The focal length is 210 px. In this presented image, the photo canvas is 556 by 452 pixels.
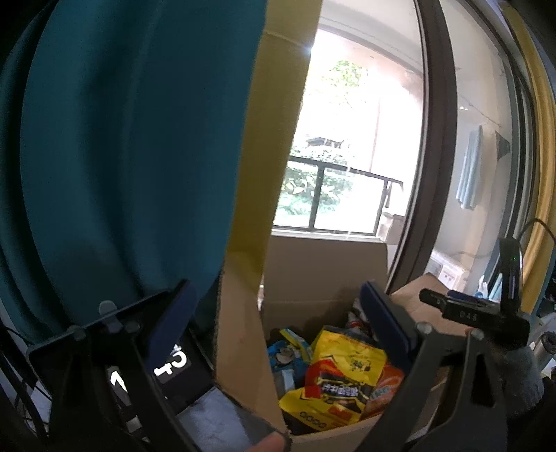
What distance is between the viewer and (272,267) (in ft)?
1.162

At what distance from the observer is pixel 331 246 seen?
0.386 metres

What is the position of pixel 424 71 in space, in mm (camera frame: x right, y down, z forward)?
(363, -375, 322)

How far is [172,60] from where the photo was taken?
0.406 ft

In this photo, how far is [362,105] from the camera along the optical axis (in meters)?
1.781

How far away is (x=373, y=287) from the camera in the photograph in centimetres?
10.0

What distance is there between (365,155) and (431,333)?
7.206 feet

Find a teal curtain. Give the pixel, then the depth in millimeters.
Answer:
[122,156], 158 millimeters

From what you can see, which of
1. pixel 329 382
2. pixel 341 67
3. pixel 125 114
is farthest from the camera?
pixel 341 67

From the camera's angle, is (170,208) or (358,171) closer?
(170,208)

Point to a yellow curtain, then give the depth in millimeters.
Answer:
[271, 139], 207 millimeters

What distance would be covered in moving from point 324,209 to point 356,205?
0.363 meters

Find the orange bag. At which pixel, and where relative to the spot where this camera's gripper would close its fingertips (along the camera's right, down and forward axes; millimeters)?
[386,389], offset (149, 188, 64)

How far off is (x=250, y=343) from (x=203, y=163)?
6.91 inches

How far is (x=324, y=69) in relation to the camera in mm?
1580

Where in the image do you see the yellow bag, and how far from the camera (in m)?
(344, 372), 0.224 m

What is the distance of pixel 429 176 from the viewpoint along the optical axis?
14.64 inches

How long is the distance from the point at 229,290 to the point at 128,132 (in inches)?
7.38

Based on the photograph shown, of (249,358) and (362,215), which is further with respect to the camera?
(362,215)

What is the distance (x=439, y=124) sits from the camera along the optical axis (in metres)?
0.327

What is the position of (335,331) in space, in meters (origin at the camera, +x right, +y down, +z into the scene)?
(0.086, 0.155, 0.274)
